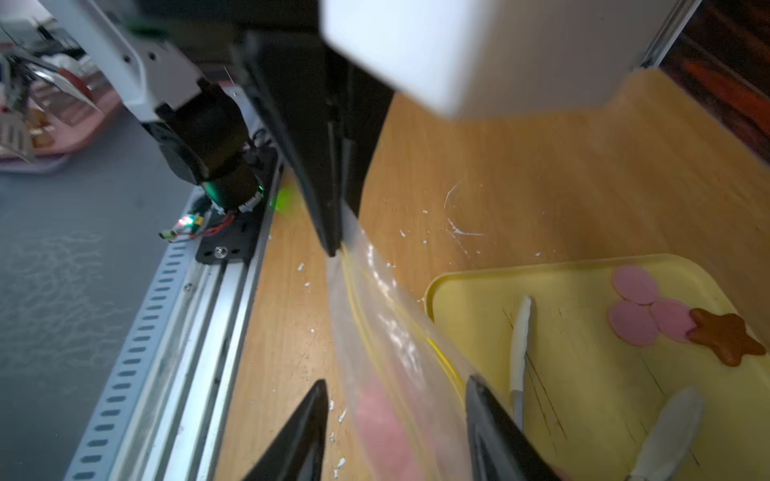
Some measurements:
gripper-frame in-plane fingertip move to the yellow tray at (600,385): 0.19m to the right / 0.14m down.
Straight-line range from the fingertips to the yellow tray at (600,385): 0.26m.
